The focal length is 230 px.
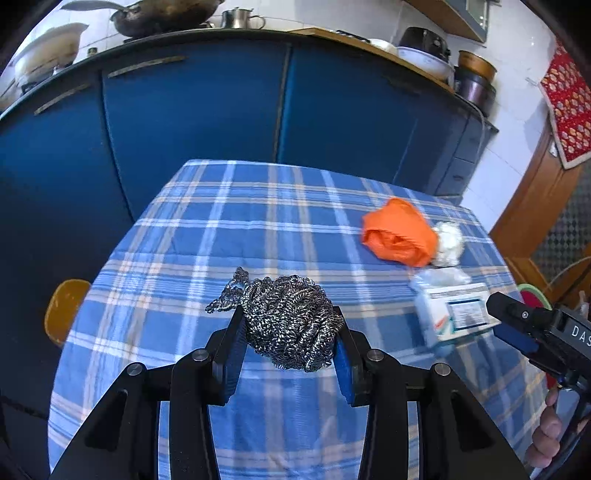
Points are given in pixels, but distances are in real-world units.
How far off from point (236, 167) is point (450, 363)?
0.380 m

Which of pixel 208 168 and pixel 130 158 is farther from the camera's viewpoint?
pixel 130 158

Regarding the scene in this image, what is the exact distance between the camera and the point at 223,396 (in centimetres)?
6.4

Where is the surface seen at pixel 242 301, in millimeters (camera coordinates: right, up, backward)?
(-24, -25, -113)

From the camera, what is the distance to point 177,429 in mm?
41

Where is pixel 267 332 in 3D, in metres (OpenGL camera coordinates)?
(-0.010, -0.035, -0.096)

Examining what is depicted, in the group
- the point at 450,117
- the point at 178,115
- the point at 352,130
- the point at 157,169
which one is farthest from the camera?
the point at 450,117

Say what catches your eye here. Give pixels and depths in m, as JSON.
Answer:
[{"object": "wad", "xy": [449, 244], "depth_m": 0.207}, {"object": "counter", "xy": [229, 236], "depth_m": 0.231}, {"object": "box", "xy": [453, 314], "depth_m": 0.150}, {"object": "orange bag", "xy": [399, 236], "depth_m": 0.205}, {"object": "steel scrubber", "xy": [290, 325], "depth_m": 0.093}]

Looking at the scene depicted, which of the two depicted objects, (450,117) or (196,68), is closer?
(196,68)

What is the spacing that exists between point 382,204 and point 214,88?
1.239 ft

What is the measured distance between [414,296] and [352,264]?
0.074 m

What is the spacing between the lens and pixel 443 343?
142 mm

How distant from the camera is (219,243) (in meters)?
0.223

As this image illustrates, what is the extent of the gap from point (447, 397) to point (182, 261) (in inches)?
8.67

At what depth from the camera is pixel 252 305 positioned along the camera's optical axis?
108 mm

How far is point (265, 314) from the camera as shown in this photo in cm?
10.1

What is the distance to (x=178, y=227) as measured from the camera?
23.3 centimetres

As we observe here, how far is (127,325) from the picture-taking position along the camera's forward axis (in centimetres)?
15.0
